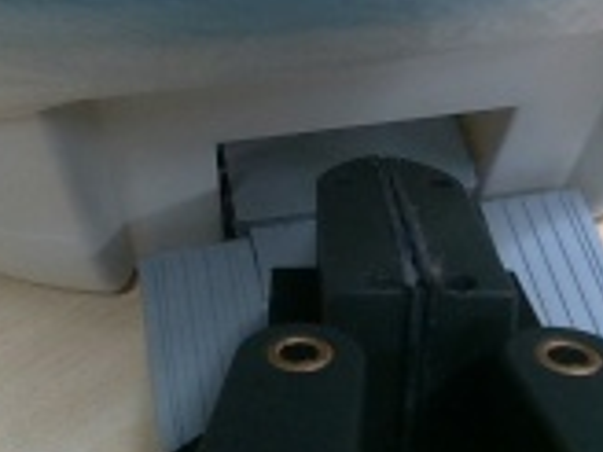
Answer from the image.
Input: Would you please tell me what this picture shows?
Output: A black gripper with brass-coloured rings reaches towards a grey ribbed surface and a rectangular opening in a pale, off-white object.
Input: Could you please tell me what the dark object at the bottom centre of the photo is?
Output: It looks like the robot's own black gripper.
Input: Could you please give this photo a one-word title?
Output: Gripper
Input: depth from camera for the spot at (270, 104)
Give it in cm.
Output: about 9.5 centimeters
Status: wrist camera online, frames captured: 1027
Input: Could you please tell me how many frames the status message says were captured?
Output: The status message says 1027 frames were captured.
